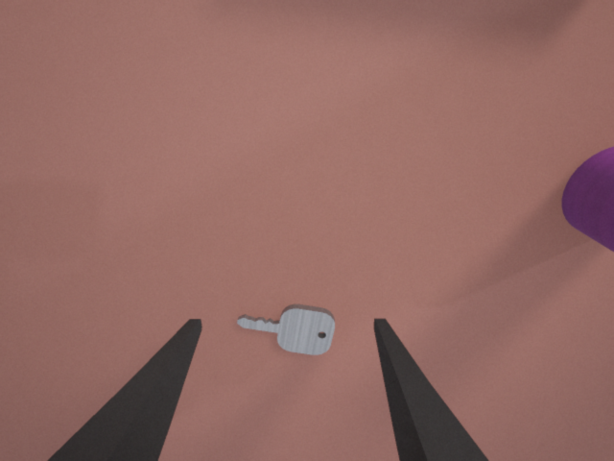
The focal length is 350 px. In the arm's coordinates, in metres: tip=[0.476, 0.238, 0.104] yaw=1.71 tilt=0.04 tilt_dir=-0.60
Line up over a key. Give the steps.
Key: pixel (297, 328)
Going straight down, the gripper lands at: (292, 287)
Gap right in the picture: about 0.002 m
Gap up in the picture: about -0.021 m
Picture right, in the arm's axes = (cos(yaw), sin(yaw)) = (cos(1.71), sin(1.71)) = (-0.139, 0.990)
Picture up, in the arm's axes = (-sin(yaw), cos(yaw)) = (-0.990, -0.139)
Move = gap right * picture right + gap up * picture up = 0.002 * (-0.139, 0.990) + (-0.021) * (-0.990, -0.139) = (0.021, 0.005) m
Target = tip + move = (0.476, 0.238) + (0.021, 0.005) = (0.497, 0.243) m
Distance to move = sqrt(0.021^2 + 0.005^2) = 0.022 m
Lined up before moving (within 0.02 m)? 0.022 >= 0.02, so no
